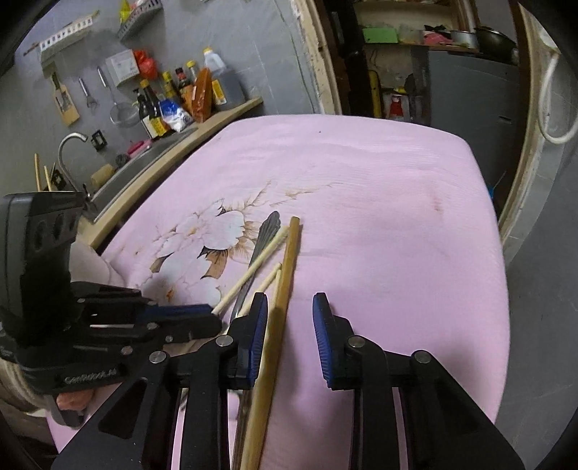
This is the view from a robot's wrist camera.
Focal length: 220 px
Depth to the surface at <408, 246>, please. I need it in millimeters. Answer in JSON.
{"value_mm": 141}
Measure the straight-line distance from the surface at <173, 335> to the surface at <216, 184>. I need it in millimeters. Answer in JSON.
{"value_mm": 207}
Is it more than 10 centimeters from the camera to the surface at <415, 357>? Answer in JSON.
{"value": false}
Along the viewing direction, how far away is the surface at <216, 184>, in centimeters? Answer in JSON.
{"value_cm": 27.5}
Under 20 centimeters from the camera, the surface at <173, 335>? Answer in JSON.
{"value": true}
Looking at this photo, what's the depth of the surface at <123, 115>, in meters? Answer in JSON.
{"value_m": 0.642}
